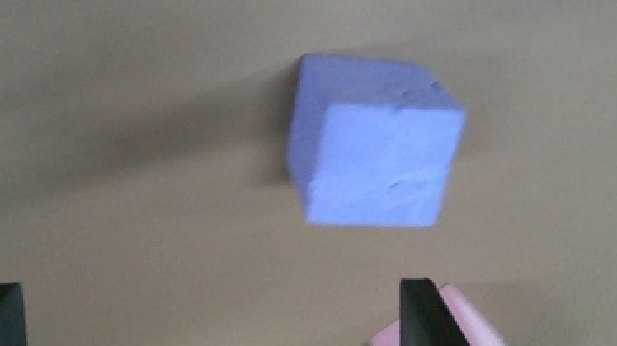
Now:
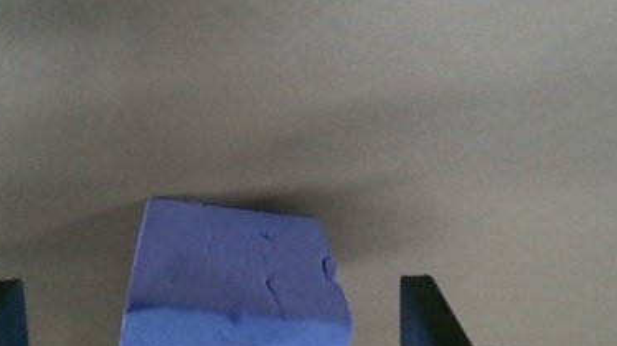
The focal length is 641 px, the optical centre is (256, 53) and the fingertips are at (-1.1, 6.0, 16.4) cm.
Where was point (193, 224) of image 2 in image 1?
[341, 68]
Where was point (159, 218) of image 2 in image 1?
[317, 64]
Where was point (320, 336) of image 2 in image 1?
[443, 122]
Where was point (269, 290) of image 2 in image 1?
[406, 98]
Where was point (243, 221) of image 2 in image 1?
[376, 65]
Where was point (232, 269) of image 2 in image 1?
[377, 90]
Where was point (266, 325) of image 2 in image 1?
[410, 115]
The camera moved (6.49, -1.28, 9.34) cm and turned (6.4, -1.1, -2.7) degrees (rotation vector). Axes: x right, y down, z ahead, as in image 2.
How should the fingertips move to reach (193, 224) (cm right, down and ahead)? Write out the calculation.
Match in image 1: (341, 68)
Lens distortion: small
Corrected for the turn = (341, 68) rotated by (-6.4, 1.1, 2.7) degrees = (352, 145)
Parallax in x = 352 - 193 = 159 px
Pixels from centre = 352 - 256 = 96 px
Depth = (focal length * move right - pixels from centre * move ahead) / parallax = (641 * 6.49 - 96 * 9.34) / 159 = (4160.09 - 896.64) / 159 = 3263.45 / 159 = 20.5 cm
Right of the camera = (x - centre x) * depth / focal length = (193 - 256) * 20.5 / 641 = -2.0 cm
Down from the camera = (y - centre y) * depth / focal length = (224 - 53) * 20.5 / 641 = 5.5 cm
Offset = (right, down, depth) - fingertips = (-2.0, 5.5, 20.5) - (-1.1, 6.0, 16.4) = (-0.9, -0.5, 4.1) cm
Between the fingers? no
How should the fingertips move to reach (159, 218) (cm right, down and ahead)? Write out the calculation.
Match in image 1: (317, 64)
Lens distortion: small
Corrected for the turn = (317, 64) rotated by (-6.4, 1.1, 2.7) degrees = (328, 139)
Parallax in x = 328 - 159 = 169 px
Pixels from centre = 328 - 256 = 72 px
Depth = (focal length * move right - pixels from centre * move ahead) / parallax = (641 * 6.49 - 72 * 9.34) / 169 = (4160.09 - 672.48) / 169 = 3487.61 / 169 = 20.6 cm
Right of the camera = (x - centre x) * depth / focal length = (159 - 256) * 20.6 / 641 = -3.1 cm
Down from the camera = (y - centre y) * depth / focal length = (218 - 53) * 20.6 / 641 = 5.3 cm
Offset = (right, down, depth) - fingertips = (-3.1, 5.3, 20.6) - (-1.1, 6.0, 16.4) = (-2.0, -0.7, 4.2) cm
Between the fingers? no
